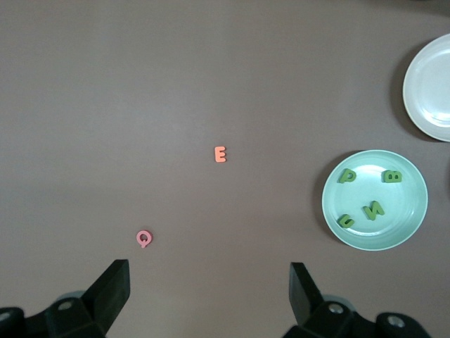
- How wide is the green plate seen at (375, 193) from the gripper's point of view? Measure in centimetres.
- ~19.7 cm.
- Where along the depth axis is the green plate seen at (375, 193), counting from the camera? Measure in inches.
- ~21.4 in.
